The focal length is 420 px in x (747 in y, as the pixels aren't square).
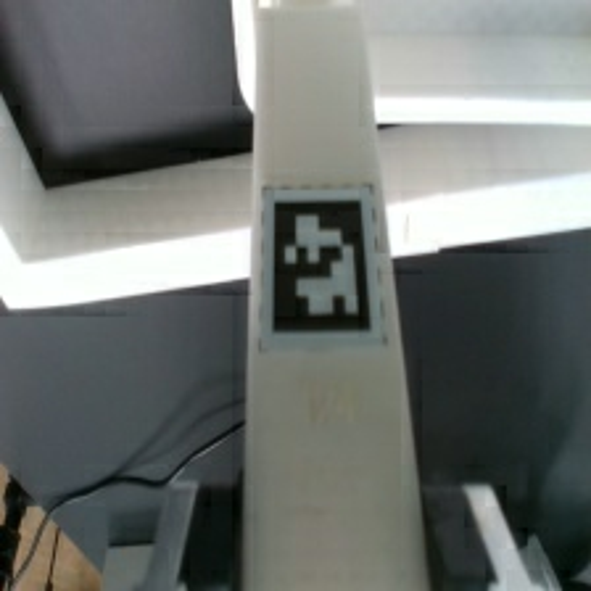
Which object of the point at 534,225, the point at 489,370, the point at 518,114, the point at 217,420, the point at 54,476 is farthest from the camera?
the point at 54,476

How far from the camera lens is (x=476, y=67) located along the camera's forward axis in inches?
6.82

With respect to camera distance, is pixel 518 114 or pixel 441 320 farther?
pixel 441 320

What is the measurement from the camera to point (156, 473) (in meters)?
0.378

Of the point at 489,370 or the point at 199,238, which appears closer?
the point at 199,238

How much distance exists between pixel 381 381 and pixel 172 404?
0.280 metres

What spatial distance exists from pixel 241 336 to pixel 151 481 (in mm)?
139

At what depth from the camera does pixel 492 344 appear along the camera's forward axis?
0.940 feet

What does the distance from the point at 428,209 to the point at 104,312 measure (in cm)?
20.7

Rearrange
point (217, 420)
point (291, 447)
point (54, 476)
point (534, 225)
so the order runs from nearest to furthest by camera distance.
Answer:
point (291, 447), point (534, 225), point (217, 420), point (54, 476)

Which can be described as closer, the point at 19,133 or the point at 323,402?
the point at 323,402

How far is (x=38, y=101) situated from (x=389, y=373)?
0.198 meters

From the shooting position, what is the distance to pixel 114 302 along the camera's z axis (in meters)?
0.269

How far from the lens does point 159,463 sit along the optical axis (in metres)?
0.368

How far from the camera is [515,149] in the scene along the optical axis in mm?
187

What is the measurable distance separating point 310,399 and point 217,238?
0.441 feet

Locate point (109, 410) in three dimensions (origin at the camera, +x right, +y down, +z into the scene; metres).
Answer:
(-0.149, 0.053, 0.329)

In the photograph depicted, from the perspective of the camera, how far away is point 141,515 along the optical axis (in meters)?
0.419

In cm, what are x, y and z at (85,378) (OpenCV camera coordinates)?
(-15.8, 3.7, 31.0)

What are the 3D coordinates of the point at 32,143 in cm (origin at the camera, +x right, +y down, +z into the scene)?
(-13.5, -4.2, 21.1)

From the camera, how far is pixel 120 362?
0.983 ft

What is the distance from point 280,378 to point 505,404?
0.984 feet

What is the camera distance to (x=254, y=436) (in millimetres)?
69
